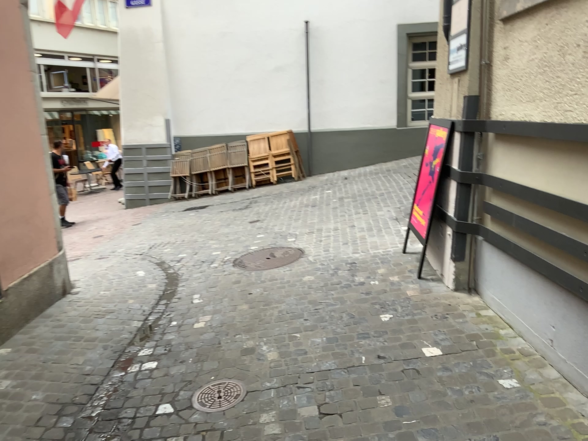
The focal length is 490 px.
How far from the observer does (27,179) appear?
3895 millimetres

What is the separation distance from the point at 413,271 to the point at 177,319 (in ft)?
6.20

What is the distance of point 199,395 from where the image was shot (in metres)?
2.66

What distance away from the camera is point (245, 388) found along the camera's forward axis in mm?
2678

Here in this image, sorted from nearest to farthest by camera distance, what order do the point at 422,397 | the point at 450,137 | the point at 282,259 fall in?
1. the point at 422,397
2. the point at 450,137
3. the point at 282,259

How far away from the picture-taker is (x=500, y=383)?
2422mm

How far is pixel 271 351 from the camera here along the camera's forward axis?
3021mm

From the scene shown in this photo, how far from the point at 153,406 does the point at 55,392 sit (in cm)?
63

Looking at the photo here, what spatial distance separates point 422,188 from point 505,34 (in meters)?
1.35

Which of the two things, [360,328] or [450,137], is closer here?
[360,328]

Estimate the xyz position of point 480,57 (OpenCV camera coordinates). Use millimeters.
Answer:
(1230, -1052, 3146)

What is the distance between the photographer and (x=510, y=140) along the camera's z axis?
111 inches

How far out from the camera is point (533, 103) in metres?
2.55

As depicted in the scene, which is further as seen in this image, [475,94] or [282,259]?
[282,259]

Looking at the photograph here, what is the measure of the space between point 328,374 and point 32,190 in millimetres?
2822

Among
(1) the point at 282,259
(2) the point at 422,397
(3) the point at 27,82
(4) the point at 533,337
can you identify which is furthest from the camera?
(1) the point at 282,259

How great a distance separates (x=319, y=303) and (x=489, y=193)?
1.41m

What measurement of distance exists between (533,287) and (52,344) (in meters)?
3.02

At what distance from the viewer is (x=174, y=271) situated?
482 cm

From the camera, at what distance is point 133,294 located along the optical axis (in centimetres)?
426

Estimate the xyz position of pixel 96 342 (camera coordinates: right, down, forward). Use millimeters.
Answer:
(-1327, 837, 3365)

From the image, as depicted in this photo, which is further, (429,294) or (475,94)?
(429,294)

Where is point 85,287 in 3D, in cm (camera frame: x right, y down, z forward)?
(-186, 61, 446)
